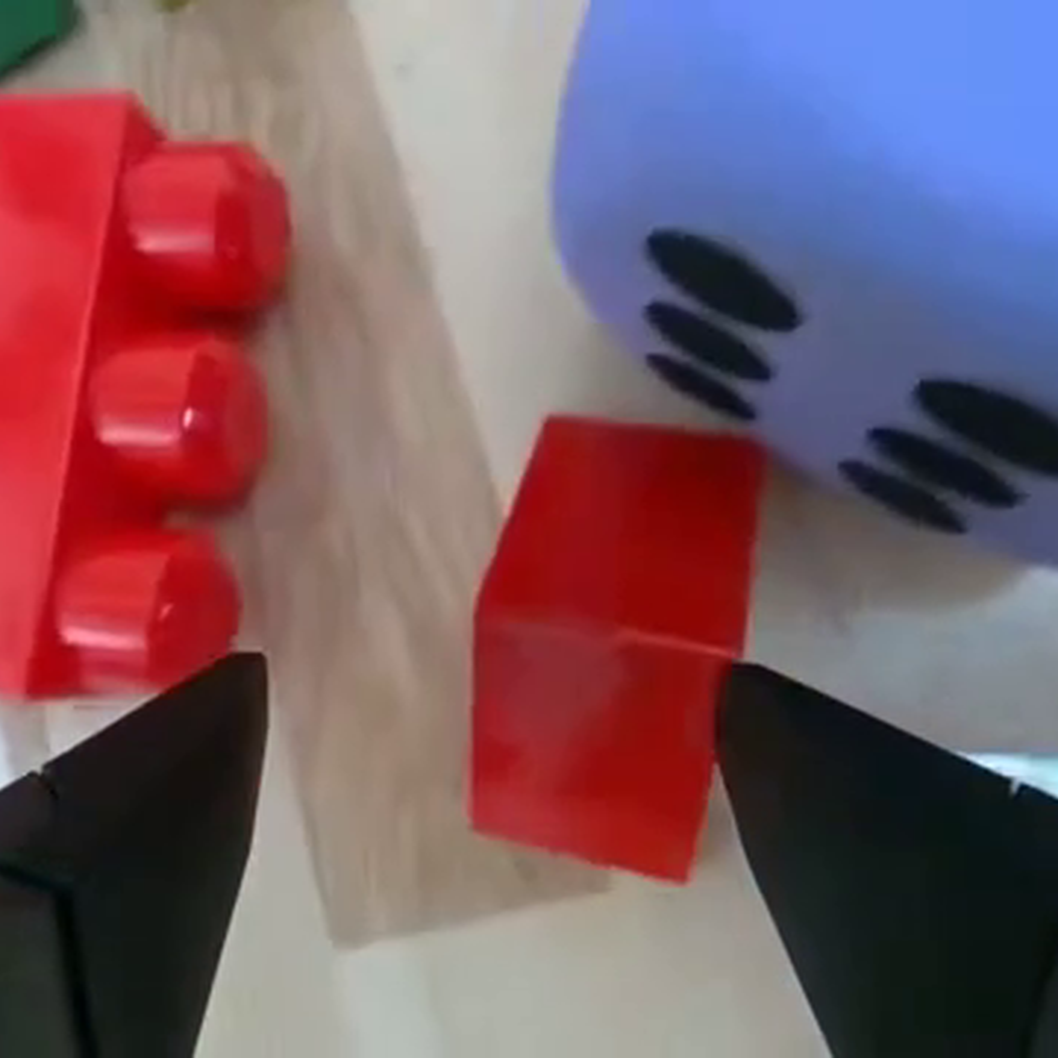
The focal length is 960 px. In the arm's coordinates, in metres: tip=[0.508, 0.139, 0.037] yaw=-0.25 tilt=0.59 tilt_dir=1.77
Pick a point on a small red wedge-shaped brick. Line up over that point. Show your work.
Small red wedge-shaped brick: at (606, 648)
Going straight down, the gripper lands at: (510, 698)
Offset right in the image ≈ 0.012 m
Offset up in the image ≈ 0.006 m
Image right, in the arm's axes = (cos(yaw), sin(yaw)) = (cos(-0.25), sin(-0.25)) = (0.969, -0.247)
Image up, in the arm's axes = (-sin(yaw), cos(yaw)) = (0.247, 0.969)
Move = offset right · image right + offset up · image up = 0.012 · (0.969, -0.247) + 0.006 · (0.247, 0.969) = (0.013, 0.003) m
Target = tip + move = (0.508, 0.139) + (0.013, 0.003) = (0.521, 0.142) m
Distance to move = √(0.013² + 0.003²) = 0.013 m
Already lined up (within 0.02 m)? 0.013 < 0.02, so yes
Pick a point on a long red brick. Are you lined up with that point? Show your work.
Long red brick: at (36, 442)
Going straight down, the gripper lands at: (510, 698)
Offset right in the image ≈ -0.071 m
Offset up in the image ≈ 0.037 m
Image right, in the arm's axes = (cos(yaw), sin(yaw)) = (cos(-0.25), sin(-0.25)) = (0.969, -0.247)
Image up, in the arm's axes = (-sin(yaw), cos(yaw)) = (0.247, 0.969)
Move = offset right · image right + offset up · image up = -0.071 · (0.969, -0.247) + 0.037 · (0.247, 0.969) = (-0.060, 0.053) m
Target = tip + move = (0.508, 0.139) + (-0.060, 0.053) = (0.448, 0.192) m
Distance to move = √((-0.060)² + 0.053²) = 0.080 m
Lined up (within 0.02 m)? 0.080 ≥ 0.02, so no
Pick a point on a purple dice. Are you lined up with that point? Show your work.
Purple dice: at (962, 265)
Going straight down, the gripper lands at: (510, 698)
Offset right in the image ≈ 0.042 m
Offset up in the image ≈ 0.032 m
Image right, in the arm's axes = (cos(yaw), sin(yaw)) = (cos(-0.25), sin(-0.25)) = (0.969, -0.247)
Image up, in the arm's axes = (-sin(yaw), cos(yaw)) = (0.247, 0.969)
Move = offset right · image right + offset up · image up = 0.042 · (0.969, -0.247) + 0.032 · (0.247, 0.969) = (0.049, 0.021) m
Target = tip + move = (0.508, 0.139) + (0.049, 0.021) = (0.557, 0.160) m
Distance to move = √(0.049² + 0.021²) = 0.053 m
Lined up (within 0.02 m)? 0.053 ≥ 0.02, so no
